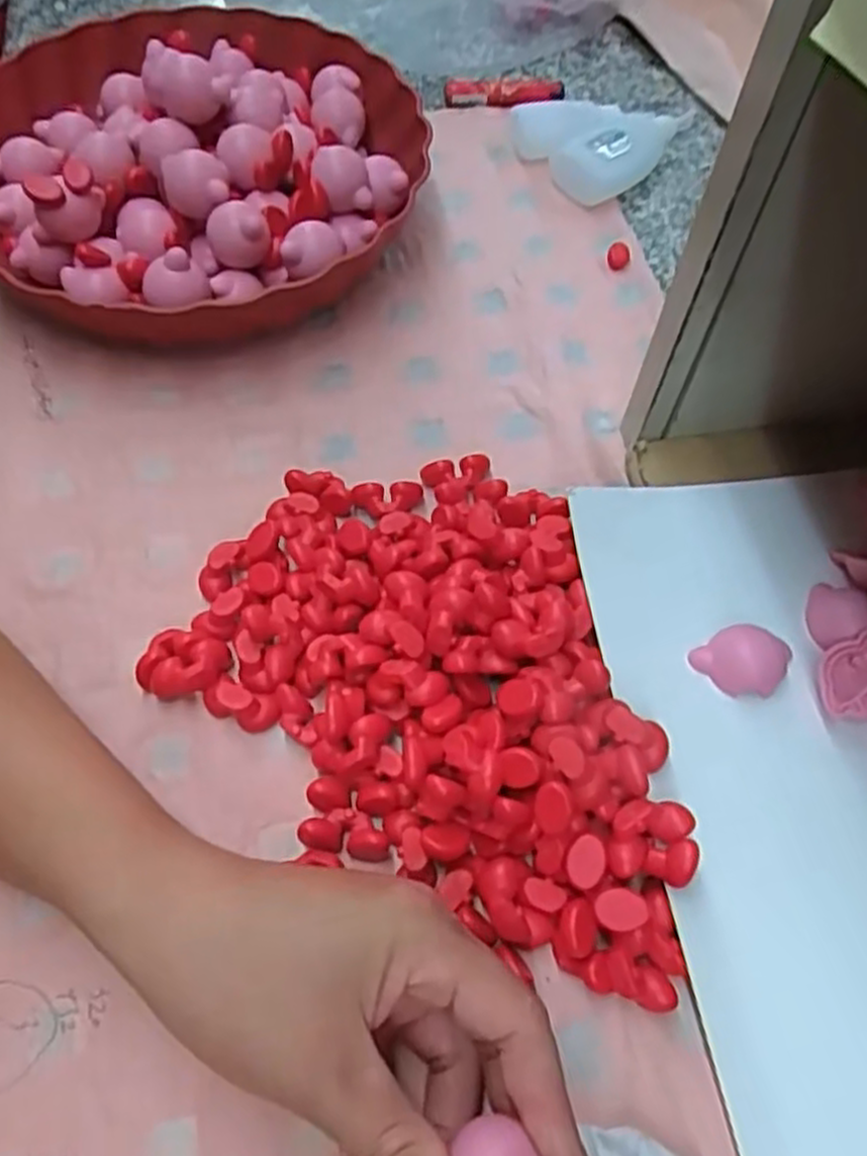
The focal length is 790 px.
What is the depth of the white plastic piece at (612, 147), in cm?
46.5
